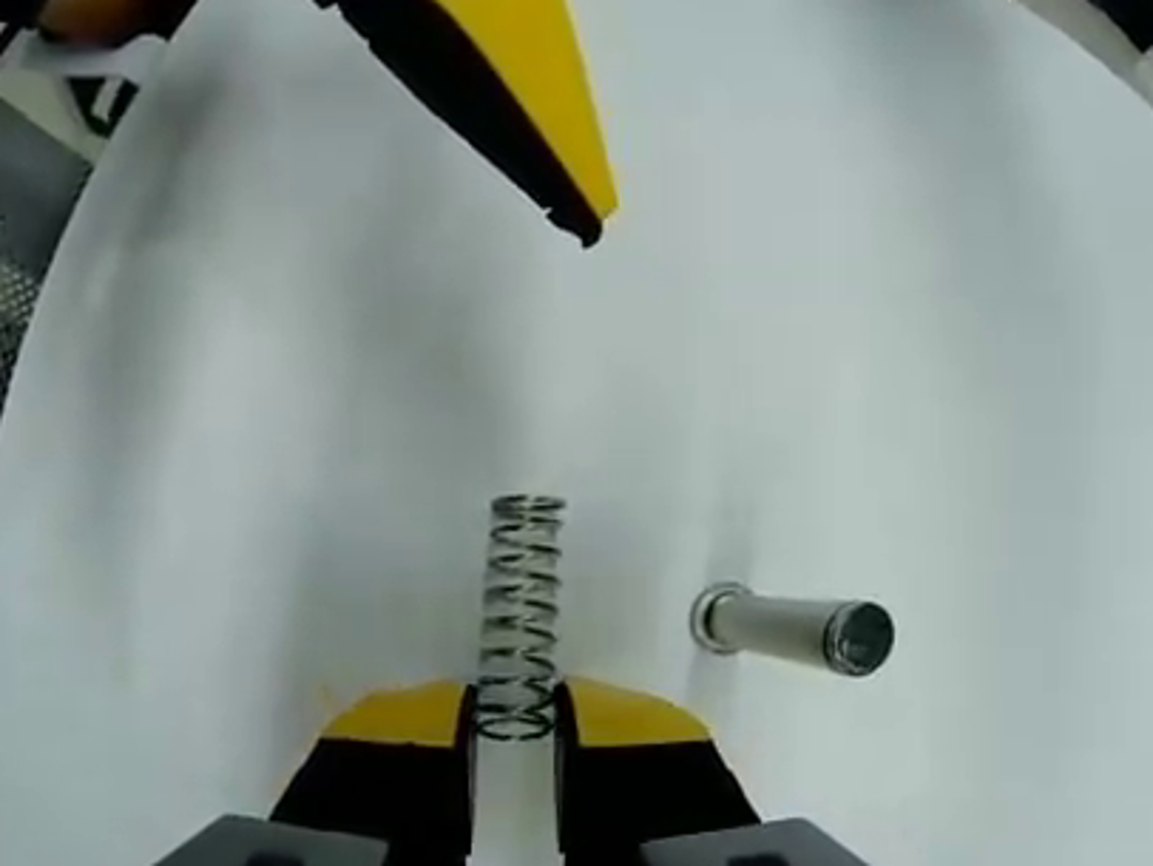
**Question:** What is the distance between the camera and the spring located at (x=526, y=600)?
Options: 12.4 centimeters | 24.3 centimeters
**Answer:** 12.4 centimeters

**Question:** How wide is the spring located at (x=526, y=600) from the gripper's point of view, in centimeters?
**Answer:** 1.6 centimeters.

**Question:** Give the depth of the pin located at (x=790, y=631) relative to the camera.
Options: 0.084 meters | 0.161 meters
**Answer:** 0.084 meters

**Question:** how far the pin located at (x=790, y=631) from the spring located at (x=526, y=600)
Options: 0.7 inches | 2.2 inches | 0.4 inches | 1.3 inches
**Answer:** 2.2 inches

